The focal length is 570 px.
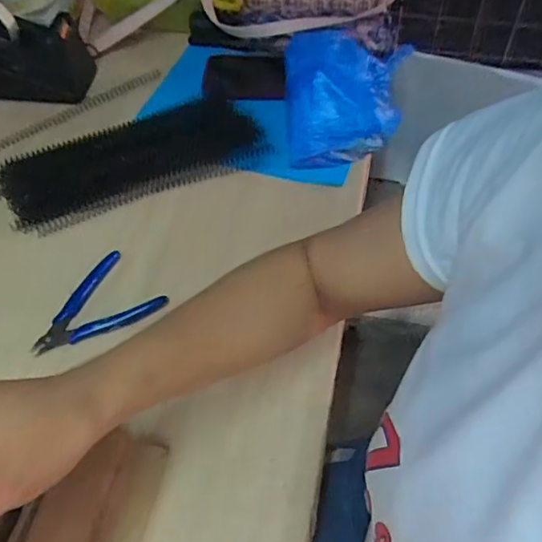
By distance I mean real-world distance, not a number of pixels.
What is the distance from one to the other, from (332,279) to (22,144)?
1.667 feet

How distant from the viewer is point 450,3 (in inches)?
36.82

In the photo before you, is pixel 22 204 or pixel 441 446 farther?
pixel 22 204

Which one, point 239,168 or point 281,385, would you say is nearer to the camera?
point 281,385

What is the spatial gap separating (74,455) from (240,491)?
0.218 metres

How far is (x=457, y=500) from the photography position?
0.247 metres

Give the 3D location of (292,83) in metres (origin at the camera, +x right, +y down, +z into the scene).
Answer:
(0.025, -0.221, 0.680)

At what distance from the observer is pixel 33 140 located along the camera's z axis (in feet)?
2.392

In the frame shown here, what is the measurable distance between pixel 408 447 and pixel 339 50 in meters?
0.555

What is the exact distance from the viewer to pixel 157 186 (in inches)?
26.01

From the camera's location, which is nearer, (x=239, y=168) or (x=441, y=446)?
(x=441, y=446)

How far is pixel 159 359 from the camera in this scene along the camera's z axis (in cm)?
33.5

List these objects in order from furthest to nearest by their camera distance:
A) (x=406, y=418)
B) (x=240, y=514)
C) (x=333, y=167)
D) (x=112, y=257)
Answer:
1. (x=333, y=167)
2. (x=112, y=257)
3. (x=240, y=514)
4. (x=406, y=418)

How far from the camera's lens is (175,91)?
847mm

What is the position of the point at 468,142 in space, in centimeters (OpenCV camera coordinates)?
(10.6, -6.9, 30.9)

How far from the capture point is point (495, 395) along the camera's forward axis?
24.1 cm

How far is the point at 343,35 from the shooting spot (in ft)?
2.397

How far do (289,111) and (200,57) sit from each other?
239 millimetres

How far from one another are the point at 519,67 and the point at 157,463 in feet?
2.798

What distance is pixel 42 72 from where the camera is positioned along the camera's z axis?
0.751 metres

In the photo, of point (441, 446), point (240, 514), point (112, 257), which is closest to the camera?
point (441, 446)

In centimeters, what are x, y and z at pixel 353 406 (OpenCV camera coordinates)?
(21.9, 36.2, 153.4)
